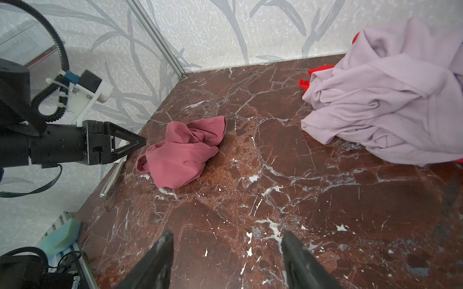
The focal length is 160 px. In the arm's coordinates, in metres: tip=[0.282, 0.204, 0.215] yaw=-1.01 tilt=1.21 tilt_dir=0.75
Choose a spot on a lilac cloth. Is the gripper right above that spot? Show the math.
Lilac cloth: at (386, 101)
Spot straight below the gripper: (285, 269)
Offset right in the picture ≈ 0.176 m
Offset up in the picture ≈ 0.146 m
Picture right, in the arm's axes = (cos(yaw), sin(yaw)) = (cos(-1.01), sin(-1.01)) = (0.532, -0.847)
Picture up, in the arm's axes = (-sin(yaw), cos(yaw)) = (0.847, 0.532)
Move = offset right × picture right + offset up × picture up = 0.176 × (0.532, -0.847) + 0.146 × (0.847, 0.532) = (0.217, -0.071) m
Goal = tip + move = (0.282, 0.204) + (0.217, -0.071) = (0.499, 0.133) m
Distance to move = √(0.217² + (-0.071)²) = 0.228 m
Lined up (within 0.02 m)? 0.228 ≥ 0.02, so no
